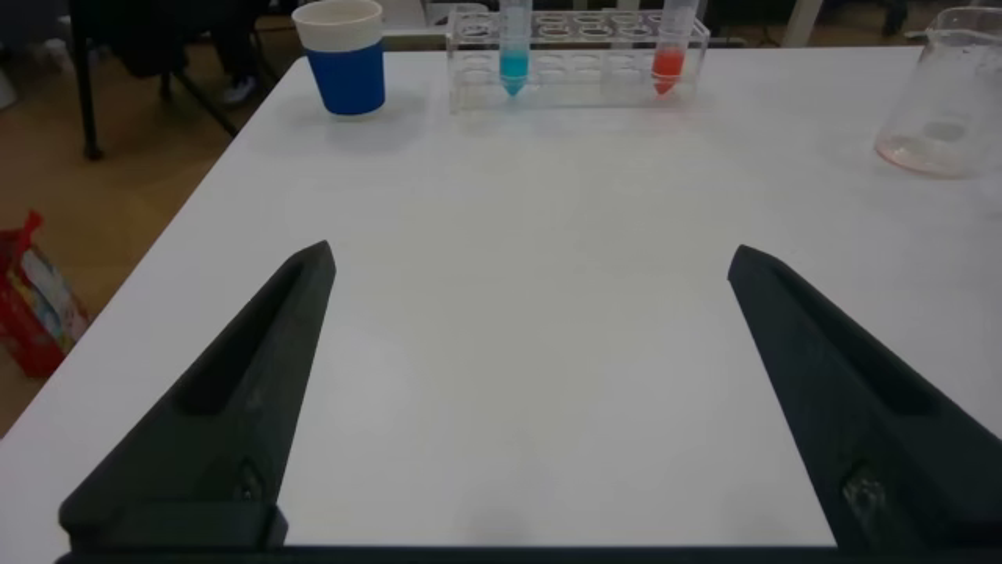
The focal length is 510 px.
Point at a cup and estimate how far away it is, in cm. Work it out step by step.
Position in the image: (342, 75)
Edge pixels: (309, 59), (382, 56)
Apparent size = √((382 - 309)² + (59 - 56)²) = 73 px
True size ≈ 6.4 cm
Depth = focal length · true size / apparent size = 510 · 6.4 / 73 = 44.7 cm
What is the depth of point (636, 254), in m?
0.337
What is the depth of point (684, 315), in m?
0.296
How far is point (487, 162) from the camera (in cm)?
42.3
